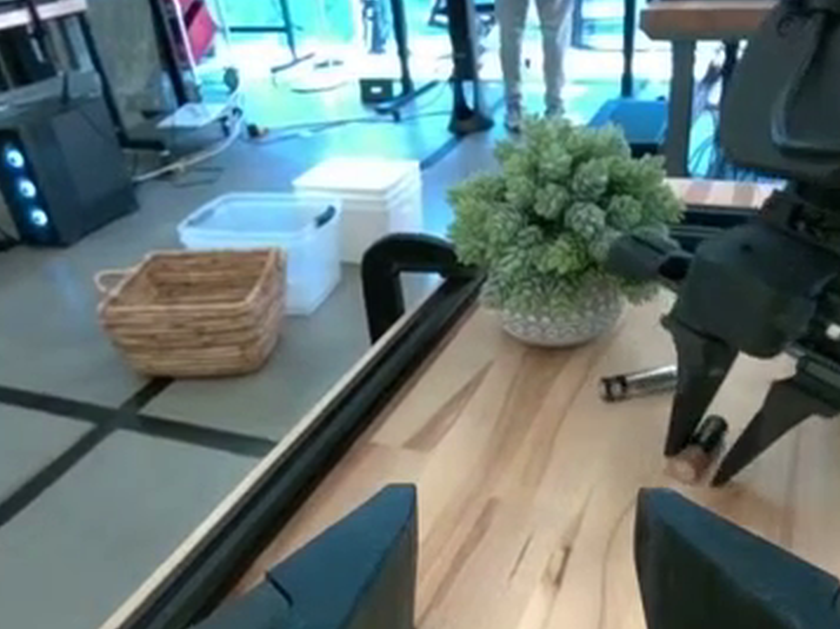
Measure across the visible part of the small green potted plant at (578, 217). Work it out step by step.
Physical size ≈ 13.1 cm
Endpoints: (483, 296), (650, 158)
Size in the image = √((650 - 483)² + (296 - 158)²) = 217 px
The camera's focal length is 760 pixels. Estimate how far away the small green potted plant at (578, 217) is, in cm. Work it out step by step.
Distance = focal length × physical size / size in the image = 760 × 13.1 / 217 = 45.9 cm
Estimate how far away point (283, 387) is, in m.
2.064
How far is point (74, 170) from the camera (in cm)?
305.1
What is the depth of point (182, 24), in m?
4.338
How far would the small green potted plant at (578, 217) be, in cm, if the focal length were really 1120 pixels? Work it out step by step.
Distance = focal length × physical size / size in the image = 1120 × 13.1 / 217 = 67.6 cm
